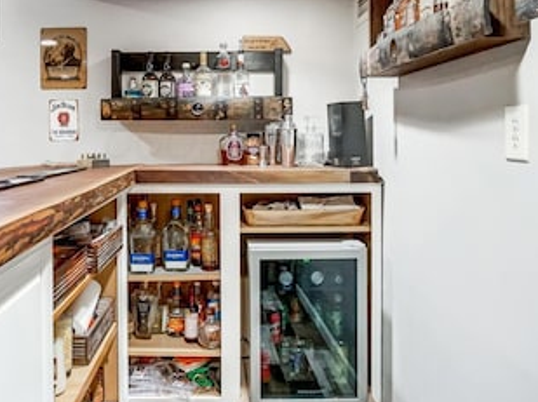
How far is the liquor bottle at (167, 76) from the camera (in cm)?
251.9
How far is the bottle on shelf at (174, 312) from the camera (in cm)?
224.2
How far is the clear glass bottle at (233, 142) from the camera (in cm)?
249.8
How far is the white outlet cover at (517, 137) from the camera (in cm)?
111.0
